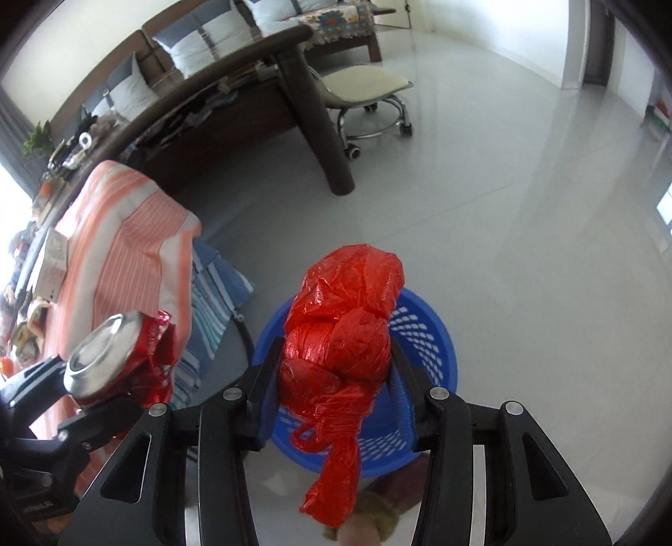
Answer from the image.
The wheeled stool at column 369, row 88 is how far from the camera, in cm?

59.9 cm.

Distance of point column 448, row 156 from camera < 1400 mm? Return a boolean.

True

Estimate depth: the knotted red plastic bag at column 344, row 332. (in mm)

99 mm.

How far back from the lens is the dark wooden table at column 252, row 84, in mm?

661 mm.

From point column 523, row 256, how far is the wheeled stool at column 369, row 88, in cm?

62.2 cm.

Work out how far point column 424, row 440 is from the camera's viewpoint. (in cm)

6.3 cm.

